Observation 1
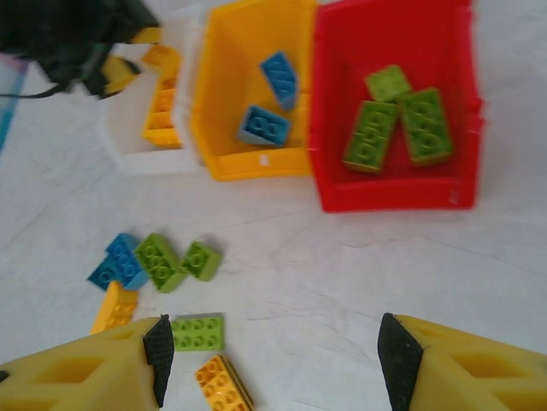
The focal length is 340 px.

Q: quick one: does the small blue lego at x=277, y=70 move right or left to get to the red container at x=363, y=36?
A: right
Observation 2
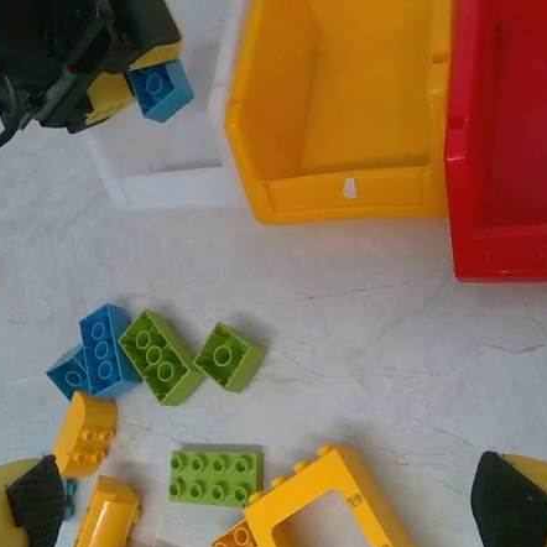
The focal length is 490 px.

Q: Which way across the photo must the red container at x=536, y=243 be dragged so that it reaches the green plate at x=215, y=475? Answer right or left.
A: left
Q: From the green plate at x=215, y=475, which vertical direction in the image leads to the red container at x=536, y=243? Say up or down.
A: up
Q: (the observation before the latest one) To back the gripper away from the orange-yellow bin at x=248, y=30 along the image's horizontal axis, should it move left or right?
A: right
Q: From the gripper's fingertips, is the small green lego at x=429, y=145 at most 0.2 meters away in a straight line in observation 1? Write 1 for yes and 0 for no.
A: 0
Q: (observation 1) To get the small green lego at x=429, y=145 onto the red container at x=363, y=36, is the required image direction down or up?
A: up
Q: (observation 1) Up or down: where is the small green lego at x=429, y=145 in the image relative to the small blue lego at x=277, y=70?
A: down
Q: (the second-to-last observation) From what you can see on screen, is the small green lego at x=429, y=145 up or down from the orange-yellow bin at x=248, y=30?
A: down
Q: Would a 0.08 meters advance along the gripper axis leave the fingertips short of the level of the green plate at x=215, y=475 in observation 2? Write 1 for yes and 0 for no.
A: 1
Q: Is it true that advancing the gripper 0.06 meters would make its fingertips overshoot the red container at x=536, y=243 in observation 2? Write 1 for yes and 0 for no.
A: 0
